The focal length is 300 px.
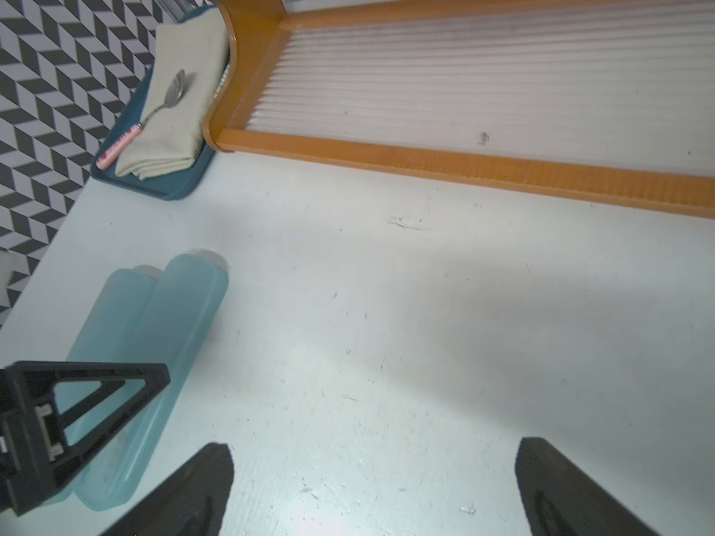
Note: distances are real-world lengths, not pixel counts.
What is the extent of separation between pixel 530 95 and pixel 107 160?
531 millimetres

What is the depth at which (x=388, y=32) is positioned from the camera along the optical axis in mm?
326

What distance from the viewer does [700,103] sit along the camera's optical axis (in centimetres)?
21.2

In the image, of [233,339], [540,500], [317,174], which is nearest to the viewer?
[540,500]

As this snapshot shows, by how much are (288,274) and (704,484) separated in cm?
28.4

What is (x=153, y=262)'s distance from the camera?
33.1 centimetres

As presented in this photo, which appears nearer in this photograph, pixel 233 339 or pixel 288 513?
pixel 288 513

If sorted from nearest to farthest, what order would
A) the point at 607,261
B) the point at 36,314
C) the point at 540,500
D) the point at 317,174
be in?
the point at 540,500 < the point at 607,261 < the point at 317,174 < the point at 36,314

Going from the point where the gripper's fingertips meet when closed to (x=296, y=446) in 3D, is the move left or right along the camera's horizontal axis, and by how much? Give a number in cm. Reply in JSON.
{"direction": "left", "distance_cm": 4.8}

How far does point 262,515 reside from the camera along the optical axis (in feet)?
0.679

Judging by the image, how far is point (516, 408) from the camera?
7.40 inches

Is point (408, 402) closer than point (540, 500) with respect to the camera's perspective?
No

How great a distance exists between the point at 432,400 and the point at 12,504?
23.0 centimetres

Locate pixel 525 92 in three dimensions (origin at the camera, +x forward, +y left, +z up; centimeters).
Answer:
(25.4, -13.7, 13.4)

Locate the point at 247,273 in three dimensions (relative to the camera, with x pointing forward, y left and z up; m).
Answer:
(0.285, 0.105, -0.006)

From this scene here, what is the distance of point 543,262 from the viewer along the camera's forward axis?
213 mm

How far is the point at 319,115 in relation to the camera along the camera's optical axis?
316 mm

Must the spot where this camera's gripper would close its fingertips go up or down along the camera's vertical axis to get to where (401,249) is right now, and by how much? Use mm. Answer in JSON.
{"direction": "up", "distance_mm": 67}

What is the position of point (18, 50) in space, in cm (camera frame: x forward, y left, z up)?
(41.9, 47.6, 28.3)

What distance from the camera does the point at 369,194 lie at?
0.898ft

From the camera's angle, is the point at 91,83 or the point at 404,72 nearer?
the point at 404,72

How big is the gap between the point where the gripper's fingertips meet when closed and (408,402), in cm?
12.3

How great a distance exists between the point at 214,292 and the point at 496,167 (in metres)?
0.258

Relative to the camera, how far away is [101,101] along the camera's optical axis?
19.84 inches

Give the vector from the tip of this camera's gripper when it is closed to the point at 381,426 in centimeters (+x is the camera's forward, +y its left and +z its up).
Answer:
(11.3, -1.4, -4.9)

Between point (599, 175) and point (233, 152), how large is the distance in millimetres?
341

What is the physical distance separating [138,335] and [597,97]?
1.457 feet
